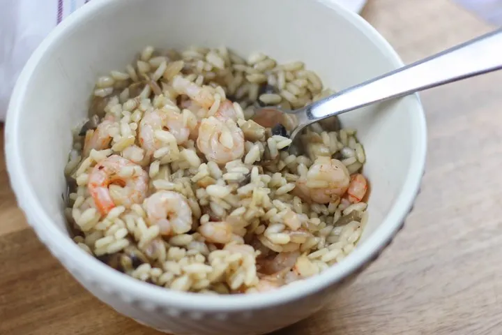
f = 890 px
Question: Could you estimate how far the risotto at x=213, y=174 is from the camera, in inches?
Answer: 13.8 in

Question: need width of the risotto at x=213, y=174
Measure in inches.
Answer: 4.6 in

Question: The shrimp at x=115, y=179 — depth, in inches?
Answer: 13.5 in

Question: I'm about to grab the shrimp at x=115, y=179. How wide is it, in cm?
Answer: 2.3 cm

